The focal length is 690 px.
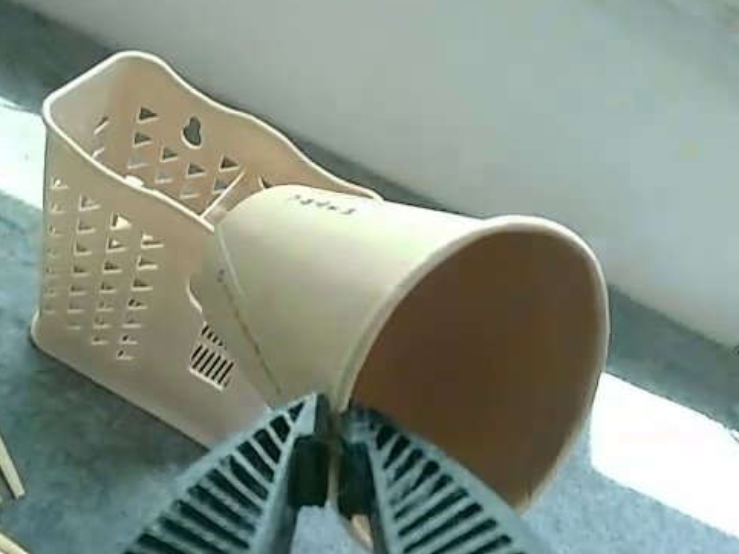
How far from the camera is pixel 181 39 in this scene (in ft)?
1.833

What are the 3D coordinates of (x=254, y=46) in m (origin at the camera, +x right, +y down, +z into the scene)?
(-0.091, -0.183, 0.552)

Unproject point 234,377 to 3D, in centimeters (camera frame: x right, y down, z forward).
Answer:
(-6.8, 5.1, 35.1)

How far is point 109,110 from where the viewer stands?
0.339m

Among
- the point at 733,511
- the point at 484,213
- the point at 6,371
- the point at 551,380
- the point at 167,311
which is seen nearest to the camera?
the point at 551,380

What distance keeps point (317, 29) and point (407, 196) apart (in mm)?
160

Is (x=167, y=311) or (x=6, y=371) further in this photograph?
(x=6, y=371)

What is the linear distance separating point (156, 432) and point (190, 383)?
0.042 meters

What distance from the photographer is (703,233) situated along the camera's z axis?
597 millimetres

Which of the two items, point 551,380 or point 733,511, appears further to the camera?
point 733,511

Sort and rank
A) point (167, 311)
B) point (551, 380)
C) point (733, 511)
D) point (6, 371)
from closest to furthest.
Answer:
point (551, 380) → point (167, 311) → point (6, 371) → point (733, 511)

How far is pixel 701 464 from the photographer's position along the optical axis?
55.2cm

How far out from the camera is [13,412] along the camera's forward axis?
0.362 metres

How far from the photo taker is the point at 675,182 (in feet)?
1.861

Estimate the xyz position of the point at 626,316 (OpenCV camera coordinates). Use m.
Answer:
(0.237, 0.036, 0.635)

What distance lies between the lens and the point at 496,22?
502mm

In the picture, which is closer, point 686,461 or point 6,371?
point 6,371

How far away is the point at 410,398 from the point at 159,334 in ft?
0.642

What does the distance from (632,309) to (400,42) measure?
1.074ft

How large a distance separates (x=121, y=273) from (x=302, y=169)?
3.87 inches

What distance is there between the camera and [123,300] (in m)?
0.338

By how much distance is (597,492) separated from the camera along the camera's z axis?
489mm

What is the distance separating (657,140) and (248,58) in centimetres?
33.1
